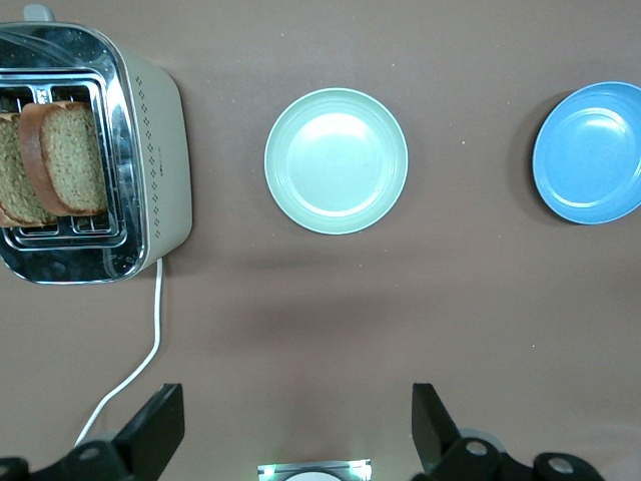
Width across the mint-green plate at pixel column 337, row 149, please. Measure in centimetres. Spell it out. twenty centimetres
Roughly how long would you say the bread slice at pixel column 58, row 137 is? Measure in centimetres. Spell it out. ten centimetres
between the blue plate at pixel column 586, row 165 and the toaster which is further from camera the blue plate
